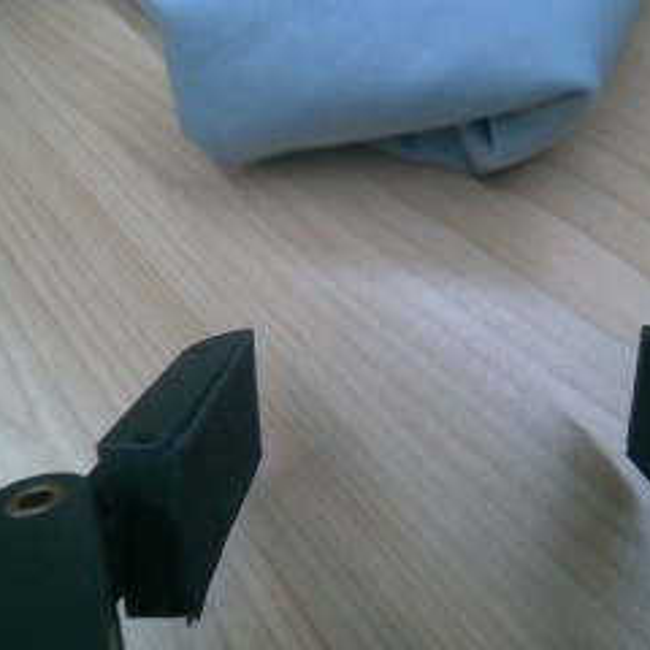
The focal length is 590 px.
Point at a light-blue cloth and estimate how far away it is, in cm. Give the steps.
Location: (456, 82)
Endpoints: (171, 86), (599, 86)
Size in the image = 599 − 171 = 428 px
Physical size ≈ 8.6 cm
Distance from the camera = focal length × physical size / size in the image = 590 × 8.6 / 428 = 11.9 cm
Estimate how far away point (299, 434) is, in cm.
11.1
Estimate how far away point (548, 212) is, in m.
0.136
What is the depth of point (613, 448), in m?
0.109
